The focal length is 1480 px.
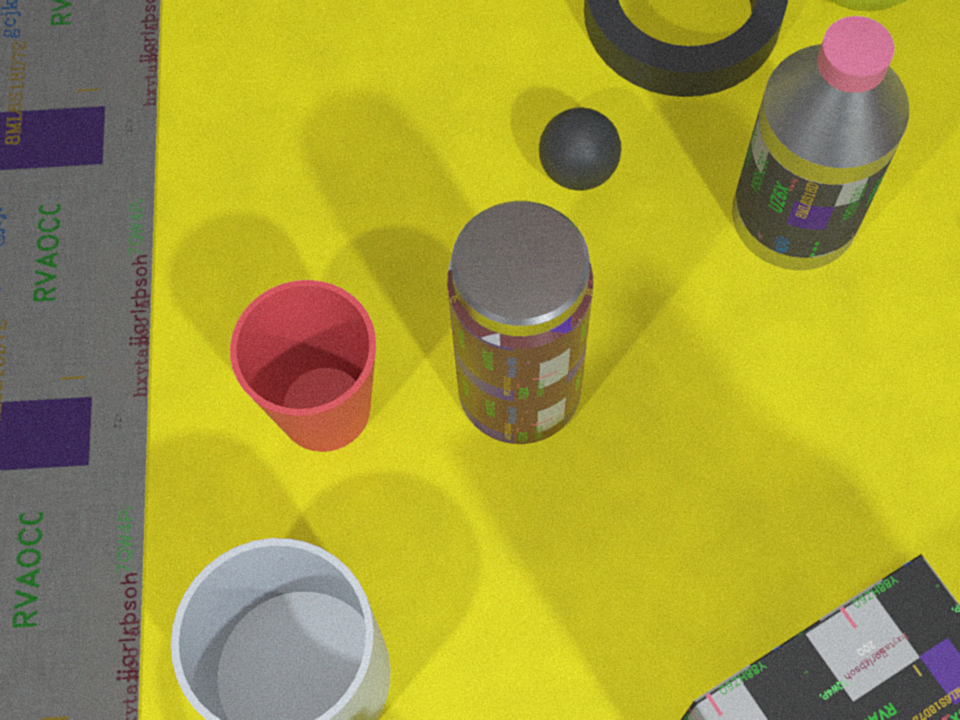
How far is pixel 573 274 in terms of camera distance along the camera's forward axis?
0.596m

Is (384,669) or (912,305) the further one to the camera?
(912,305)

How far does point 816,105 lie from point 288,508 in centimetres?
31.0

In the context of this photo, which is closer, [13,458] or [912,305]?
[912,305]

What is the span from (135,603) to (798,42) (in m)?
0.800

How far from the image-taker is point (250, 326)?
674mm

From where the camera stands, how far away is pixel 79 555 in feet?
4.378

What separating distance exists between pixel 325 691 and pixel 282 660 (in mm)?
25

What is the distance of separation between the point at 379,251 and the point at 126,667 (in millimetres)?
671

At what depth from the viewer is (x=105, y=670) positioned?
50.99 inches

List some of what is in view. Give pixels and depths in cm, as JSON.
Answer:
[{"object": "ball", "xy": [580, 149], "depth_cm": 74.2}, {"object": "cup", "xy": [308, 361], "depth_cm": 73.2}]

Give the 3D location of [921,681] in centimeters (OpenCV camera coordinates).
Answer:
(15.2, 11.1, 50.9)

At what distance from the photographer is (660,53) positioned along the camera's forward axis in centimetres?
78.1

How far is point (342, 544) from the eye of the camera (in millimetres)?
710

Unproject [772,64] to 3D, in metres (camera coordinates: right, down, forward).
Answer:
(0.159, -0.161, 0.805)

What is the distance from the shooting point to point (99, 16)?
155.0 cm

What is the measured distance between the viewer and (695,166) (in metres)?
0.783
